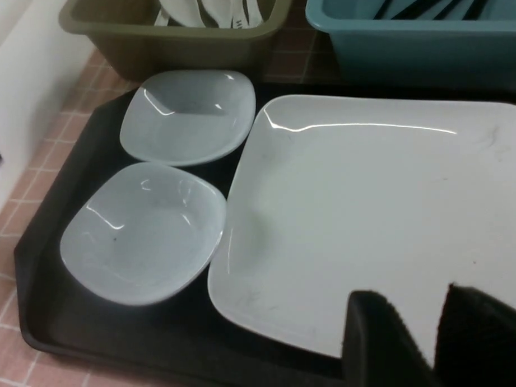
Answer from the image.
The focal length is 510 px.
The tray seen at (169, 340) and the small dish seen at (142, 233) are 10.5cm apart.
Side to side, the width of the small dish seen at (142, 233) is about 13.2cm.
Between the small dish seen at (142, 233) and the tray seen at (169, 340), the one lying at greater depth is the small dish.
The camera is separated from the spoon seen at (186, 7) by 61.0cm.
